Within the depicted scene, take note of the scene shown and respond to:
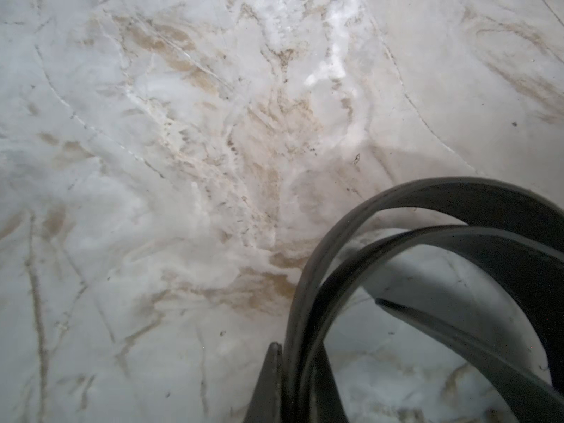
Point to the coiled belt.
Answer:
[500,205]

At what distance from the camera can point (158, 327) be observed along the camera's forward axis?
98 millimetres

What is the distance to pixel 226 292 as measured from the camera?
103 millimetres

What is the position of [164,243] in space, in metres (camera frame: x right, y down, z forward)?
(-0.053, 0.014, 0.107)

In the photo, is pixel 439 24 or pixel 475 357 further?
pixel 439 24

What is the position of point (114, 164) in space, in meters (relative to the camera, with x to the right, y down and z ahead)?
(-0.080, -0.021, 0.114)

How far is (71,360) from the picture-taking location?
9.2 centimetres

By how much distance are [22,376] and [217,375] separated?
0.240ft

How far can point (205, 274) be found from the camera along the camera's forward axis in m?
0.104

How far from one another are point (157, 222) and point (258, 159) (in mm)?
55

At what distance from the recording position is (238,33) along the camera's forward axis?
0.141 m

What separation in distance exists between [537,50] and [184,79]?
8.83 inches

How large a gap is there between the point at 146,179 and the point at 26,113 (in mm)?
66

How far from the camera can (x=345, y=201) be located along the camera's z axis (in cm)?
11.9

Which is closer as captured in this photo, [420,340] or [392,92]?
[420,340]

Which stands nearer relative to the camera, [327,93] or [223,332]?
[223,332]

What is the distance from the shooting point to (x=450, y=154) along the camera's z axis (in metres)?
0.131

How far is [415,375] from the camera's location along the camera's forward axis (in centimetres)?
10.0
